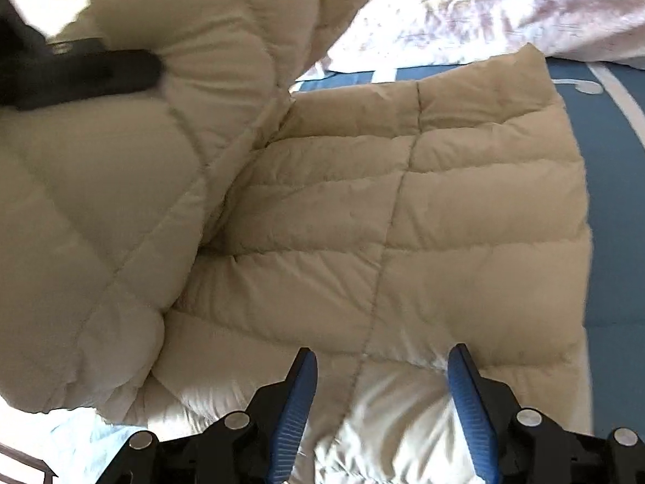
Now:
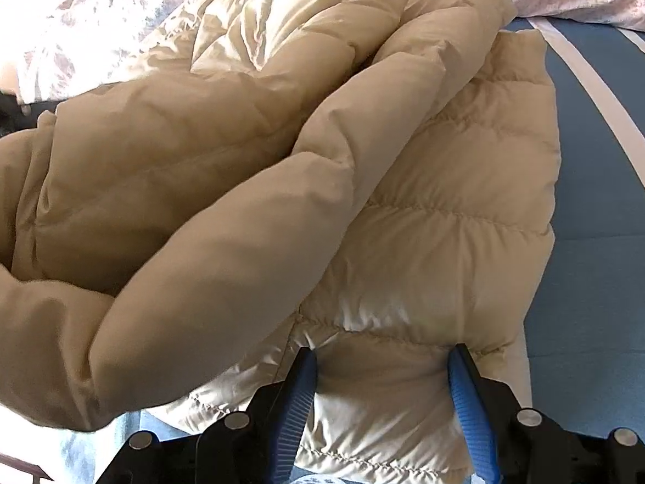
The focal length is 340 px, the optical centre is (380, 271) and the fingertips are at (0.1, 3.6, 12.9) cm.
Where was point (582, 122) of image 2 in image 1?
[635, 175]
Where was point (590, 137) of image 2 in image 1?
[643, 194]
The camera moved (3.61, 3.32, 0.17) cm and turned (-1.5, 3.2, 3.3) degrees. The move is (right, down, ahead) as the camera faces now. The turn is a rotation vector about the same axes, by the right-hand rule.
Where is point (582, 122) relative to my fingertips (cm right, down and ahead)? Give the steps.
In image 1: (635, 175)
Lens distortion: too large to triangulate
Depth by eye ≈ 20.2 cm
Right of the camera ≈ 15.0 cm
Down from the camera ≈ -11.1 cm
From the fingertips = (right, down, depth) - fingertips = (15.0, -11.1, 20.2) - (0.1, 3.6, 12.9) = (14.9, -14.7, 7.3) cm
Between the fingers? no
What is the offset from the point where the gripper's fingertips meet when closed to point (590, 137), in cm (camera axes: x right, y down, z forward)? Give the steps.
In image 1: (643, 194)
Lens distortion: too large to triangulate
Depth by eye ≈ 19.3 cm
Right of the camera ≈ 14.9 cm
Down from the camera ≈ -9.5 cm
From the fingertips = (right, down, depth) - fingertips = (14.9, -9.5, 19.3) - (0.1, 3.6, 12.9) = (14.8, -13.1, 6.4) cm
Between the fingers? no
